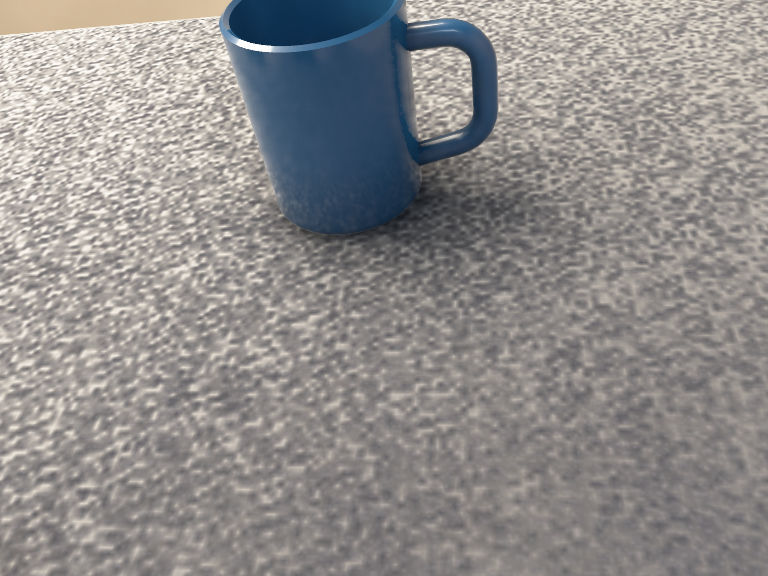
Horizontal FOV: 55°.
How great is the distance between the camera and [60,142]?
0.432 metres

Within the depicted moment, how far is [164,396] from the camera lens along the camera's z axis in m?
0.285

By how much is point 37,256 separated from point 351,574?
0.232 metres

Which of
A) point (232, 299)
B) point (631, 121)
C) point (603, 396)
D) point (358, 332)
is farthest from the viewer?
point (631, 121)

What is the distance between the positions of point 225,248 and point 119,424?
99 millimetres

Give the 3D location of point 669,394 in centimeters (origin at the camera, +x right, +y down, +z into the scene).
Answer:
(10.0, 3.7, 25.6)

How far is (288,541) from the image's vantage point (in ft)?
0.775

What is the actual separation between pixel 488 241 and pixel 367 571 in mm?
154

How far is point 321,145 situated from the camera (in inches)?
11.75

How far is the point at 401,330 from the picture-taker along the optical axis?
0.293 m

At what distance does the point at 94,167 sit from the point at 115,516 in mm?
225

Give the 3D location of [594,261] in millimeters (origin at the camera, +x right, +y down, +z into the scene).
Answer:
(88, -11, 306)

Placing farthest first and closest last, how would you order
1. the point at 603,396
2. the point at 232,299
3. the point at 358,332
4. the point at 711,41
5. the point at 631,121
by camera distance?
the point at 711,41 → the point at 631,121 → the point at 232,299 → the point at 358,332 → the point at 603,396

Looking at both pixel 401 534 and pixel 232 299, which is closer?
pixel 401 534

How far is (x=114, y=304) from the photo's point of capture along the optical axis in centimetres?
32.6

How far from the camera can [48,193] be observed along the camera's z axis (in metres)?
0.396

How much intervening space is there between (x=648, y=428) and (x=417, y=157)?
0.159m

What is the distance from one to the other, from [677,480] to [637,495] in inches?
0.56

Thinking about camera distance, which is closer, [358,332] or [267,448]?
[267,448]

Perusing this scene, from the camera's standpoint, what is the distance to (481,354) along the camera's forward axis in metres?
0.279

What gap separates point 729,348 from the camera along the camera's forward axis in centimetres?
26.6

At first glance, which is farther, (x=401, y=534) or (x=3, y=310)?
(x=3, y=310)

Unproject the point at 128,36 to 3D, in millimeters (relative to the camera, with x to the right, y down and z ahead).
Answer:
(-183, -180, 523)
